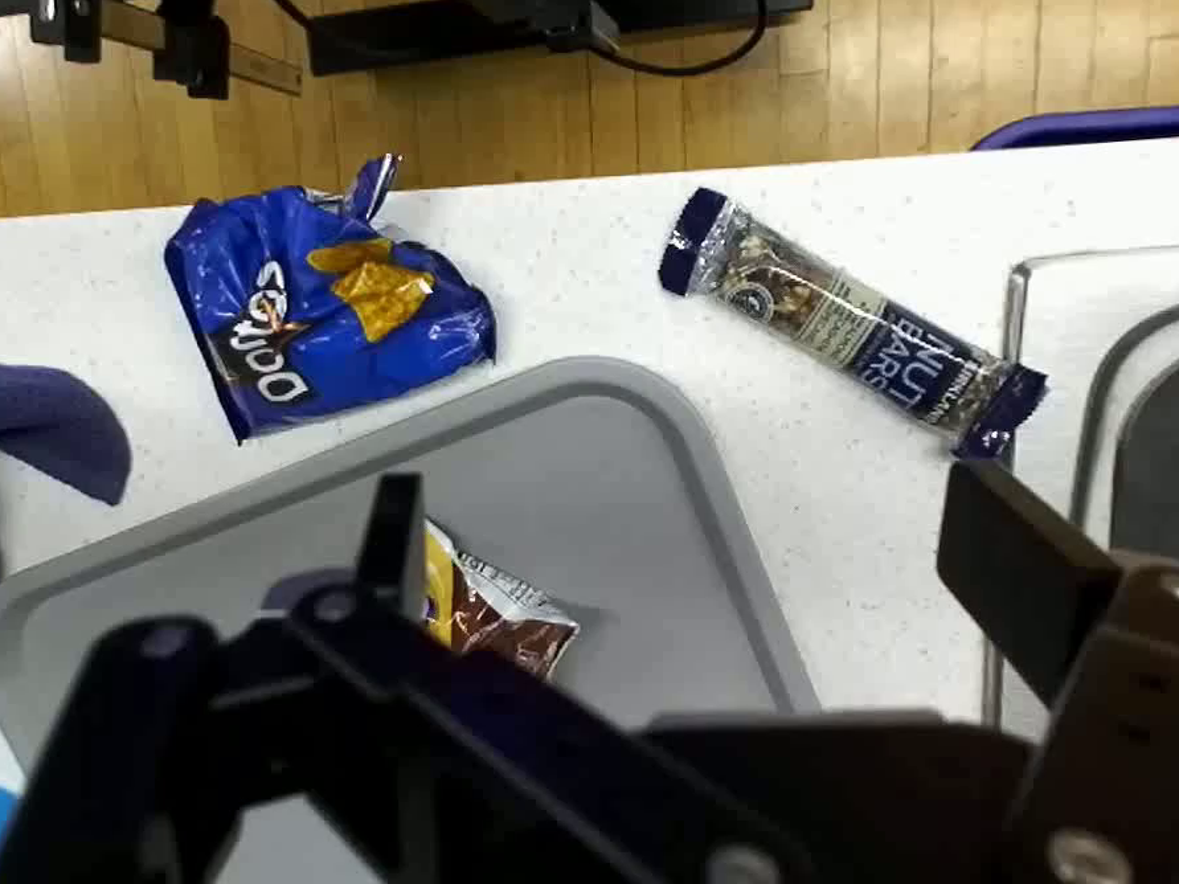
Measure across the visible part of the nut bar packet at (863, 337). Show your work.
Physical size ≈ 16.1 cm
Edges: (672, 230), (1020, 425)
Size in pixels = √((1020 - 672)² + (425 - 230)²) = 399 px
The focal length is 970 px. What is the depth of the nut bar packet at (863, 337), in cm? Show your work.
Distance from the camera = focal length · physical size / size in pixels = 970 · 16.1 / 399 = 39.1 cm
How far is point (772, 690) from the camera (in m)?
0.449
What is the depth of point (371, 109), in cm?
128.8
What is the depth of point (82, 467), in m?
0.496
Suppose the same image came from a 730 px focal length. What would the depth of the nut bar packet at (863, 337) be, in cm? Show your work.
Distance from the camera = focal length · physical size / size in pixels = 730 · 16.1 / 399 = 29.5 cm
